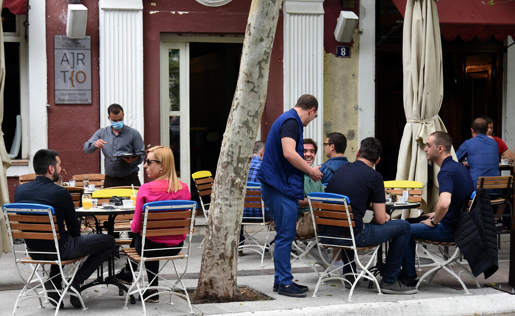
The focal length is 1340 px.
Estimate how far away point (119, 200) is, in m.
13.273
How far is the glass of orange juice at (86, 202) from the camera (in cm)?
1275.8
